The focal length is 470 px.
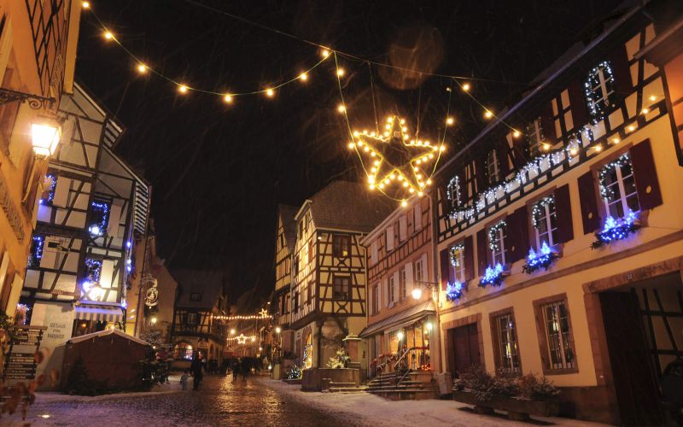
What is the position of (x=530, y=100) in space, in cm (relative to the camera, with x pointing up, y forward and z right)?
(339, 1418, 567)

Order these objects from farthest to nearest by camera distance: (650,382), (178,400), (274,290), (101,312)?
1. (274,290)
2. (101,312)
3. (178,400)
4. (650,382)

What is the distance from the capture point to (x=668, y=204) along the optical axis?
9578 mm

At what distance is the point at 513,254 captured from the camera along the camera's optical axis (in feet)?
47.6

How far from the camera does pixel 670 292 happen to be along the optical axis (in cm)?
1156

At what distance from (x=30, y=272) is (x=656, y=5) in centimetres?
2362

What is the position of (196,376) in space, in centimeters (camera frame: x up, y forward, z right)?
(-724, 2108, -644)

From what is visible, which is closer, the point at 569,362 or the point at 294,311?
the point at 569,362

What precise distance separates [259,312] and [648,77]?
50.1 meters

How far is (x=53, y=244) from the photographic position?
21.3 metres

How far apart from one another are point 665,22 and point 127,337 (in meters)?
19.7

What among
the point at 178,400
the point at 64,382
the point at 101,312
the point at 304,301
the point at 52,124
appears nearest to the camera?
the point at 52,124

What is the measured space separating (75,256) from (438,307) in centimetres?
1634

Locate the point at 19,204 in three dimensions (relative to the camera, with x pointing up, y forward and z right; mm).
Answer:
(193, 10180, -6932)

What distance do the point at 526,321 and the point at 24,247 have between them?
1366 centimetres

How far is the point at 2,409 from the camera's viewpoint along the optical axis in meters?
3.17

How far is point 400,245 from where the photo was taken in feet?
76.7

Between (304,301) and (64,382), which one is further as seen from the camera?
(304,301)

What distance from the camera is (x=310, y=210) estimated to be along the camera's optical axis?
1320 inches

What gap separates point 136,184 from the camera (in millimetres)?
27219

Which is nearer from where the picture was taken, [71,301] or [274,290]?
[71,301]

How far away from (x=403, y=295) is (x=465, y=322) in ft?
19.8

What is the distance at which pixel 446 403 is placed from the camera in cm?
1470
